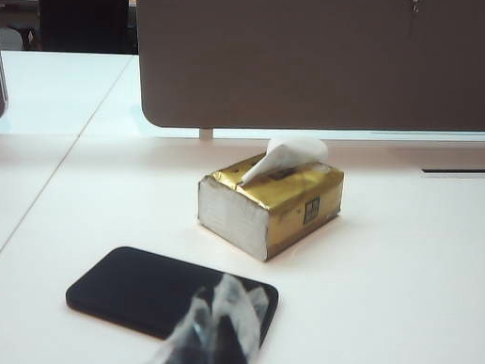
<question>If a sheet were pulled sideways across the picture so it covered the tissue pack before the black phone, which side would it come from, left or right?
[A] right [B] left</question>
<answer>[A] right</answer>
<question>Suppose a coordinate system puts the black phone at a lower x than the tissue pack. Toward which image side, right or left, does x increase?
[A] right [B] left</question>
<answer>[A] right</answer>
